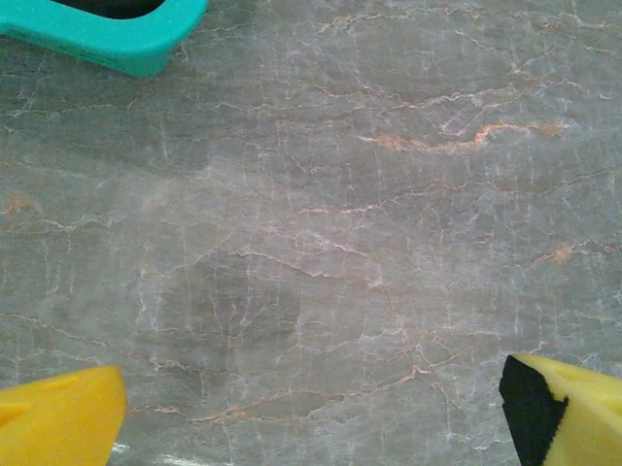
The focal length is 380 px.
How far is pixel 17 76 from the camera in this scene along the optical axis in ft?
0.74

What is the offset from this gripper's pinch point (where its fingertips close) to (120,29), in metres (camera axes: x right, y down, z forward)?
(-0.070, -0.110, 0.047)

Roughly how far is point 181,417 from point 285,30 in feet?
0.86

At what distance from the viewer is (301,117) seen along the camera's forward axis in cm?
26.2

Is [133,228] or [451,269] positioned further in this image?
[451,269]

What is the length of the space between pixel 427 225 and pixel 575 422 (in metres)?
0.21

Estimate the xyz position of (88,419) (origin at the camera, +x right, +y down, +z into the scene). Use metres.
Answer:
(-0.046, 0.040, 0.080)

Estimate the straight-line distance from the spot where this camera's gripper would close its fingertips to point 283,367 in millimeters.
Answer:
162

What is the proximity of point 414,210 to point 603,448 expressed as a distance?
220 millimetres

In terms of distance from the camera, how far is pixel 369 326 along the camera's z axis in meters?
0.26

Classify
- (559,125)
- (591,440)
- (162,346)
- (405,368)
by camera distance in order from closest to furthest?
(591,440) → (162,346) → (405,368) → (559,125)

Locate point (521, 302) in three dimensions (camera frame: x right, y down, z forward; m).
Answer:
(0.163, 0.052, 0.287)

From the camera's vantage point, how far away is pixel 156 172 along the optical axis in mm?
239

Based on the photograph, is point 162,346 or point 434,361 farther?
point 434,361

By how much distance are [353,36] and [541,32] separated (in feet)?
0.54

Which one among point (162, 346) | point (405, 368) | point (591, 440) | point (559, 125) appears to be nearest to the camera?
point (591, 440)

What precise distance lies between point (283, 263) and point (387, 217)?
8.0 cm

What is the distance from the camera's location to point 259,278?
24.8 cm

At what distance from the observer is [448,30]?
29.2 cm

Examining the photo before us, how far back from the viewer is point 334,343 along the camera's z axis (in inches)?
10.03

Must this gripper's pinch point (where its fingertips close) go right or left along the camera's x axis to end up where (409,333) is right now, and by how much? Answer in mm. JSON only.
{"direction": "right", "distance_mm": 71}

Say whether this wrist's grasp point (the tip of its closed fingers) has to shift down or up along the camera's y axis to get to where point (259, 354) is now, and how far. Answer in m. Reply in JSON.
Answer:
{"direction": "down", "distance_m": 0.043}

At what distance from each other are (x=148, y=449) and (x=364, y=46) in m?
0.30

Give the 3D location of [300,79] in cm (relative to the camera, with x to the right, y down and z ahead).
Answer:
(-0.4, -10.7, 26.4)

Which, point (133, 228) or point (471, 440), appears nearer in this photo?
point (133, 228)

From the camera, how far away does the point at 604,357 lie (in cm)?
29.9

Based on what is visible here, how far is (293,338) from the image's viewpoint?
249mm
